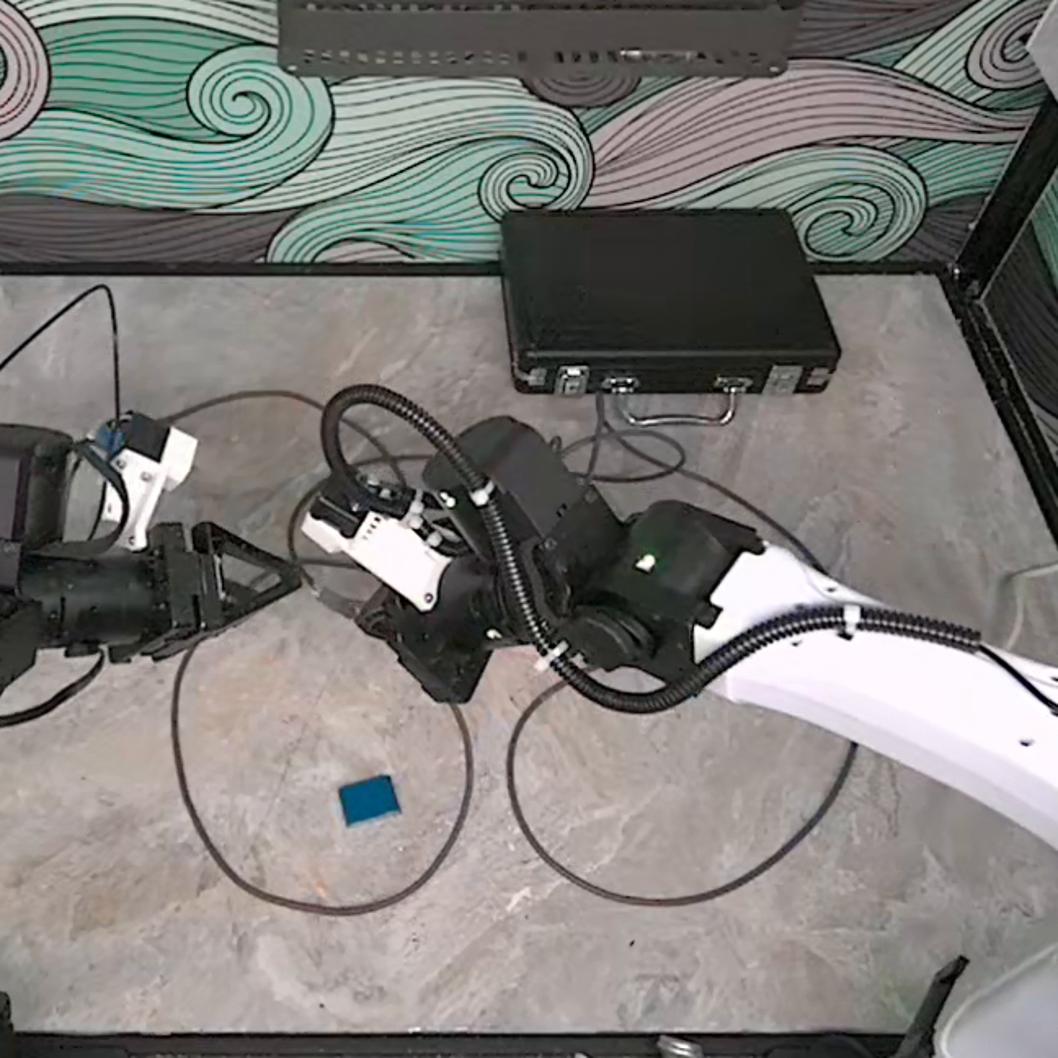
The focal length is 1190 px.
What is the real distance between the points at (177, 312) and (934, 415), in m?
0.742
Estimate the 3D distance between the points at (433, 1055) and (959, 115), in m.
0.952
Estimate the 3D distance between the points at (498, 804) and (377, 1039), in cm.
18.0
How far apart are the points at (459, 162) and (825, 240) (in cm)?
40.7
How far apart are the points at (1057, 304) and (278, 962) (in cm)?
92.9
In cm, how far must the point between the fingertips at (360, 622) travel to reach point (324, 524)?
11.8
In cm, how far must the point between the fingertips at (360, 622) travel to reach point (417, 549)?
12.1
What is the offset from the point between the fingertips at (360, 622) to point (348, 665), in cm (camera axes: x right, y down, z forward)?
-0.9, 7.1, 17.0
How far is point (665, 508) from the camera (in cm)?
59.5
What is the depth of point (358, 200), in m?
1.208
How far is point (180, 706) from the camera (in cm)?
93.4
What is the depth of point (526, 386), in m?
1.112
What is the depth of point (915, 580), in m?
1.013
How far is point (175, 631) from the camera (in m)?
0.675
